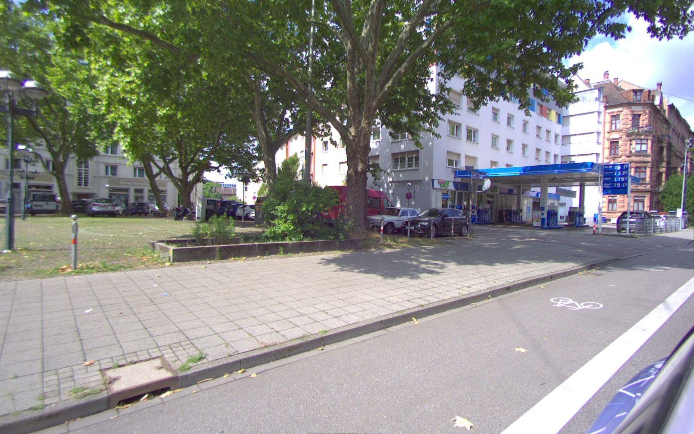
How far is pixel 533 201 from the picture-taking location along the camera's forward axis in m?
45.7

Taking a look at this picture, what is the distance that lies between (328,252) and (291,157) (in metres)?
42.0

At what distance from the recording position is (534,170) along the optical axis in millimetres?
28483

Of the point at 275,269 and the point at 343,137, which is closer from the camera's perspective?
the point at 275,269

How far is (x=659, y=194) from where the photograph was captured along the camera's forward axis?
51.0m

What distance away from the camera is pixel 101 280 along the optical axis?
20.0 feet

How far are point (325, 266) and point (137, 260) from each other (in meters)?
4.12

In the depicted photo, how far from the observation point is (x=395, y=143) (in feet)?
114

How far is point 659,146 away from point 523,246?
175ft

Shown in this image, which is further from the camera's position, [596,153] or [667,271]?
[596,153]

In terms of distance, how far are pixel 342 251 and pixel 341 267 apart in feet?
7.78

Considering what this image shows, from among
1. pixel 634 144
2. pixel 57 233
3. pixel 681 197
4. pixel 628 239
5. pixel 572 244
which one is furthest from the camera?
pixel 634 144

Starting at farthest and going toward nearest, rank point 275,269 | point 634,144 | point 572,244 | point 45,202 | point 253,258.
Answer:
point 634,144 → point 45,202 → point 572,244 → point 253,258 → point 275,269

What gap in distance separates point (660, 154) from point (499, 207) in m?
30.5

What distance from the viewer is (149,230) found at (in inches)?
591

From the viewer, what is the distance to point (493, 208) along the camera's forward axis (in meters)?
39.4

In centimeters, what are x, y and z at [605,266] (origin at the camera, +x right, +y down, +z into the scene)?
(788, 155, 1075)

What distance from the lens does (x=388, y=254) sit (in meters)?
10.4

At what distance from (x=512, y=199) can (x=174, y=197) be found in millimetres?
49198

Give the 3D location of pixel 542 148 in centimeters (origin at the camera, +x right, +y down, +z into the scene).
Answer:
(2635, -819, 4721)

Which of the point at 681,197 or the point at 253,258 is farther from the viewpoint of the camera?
the point at 681,197

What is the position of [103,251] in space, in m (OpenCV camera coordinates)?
(-5.82, 0.91, 8.75)

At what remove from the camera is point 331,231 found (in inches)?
430
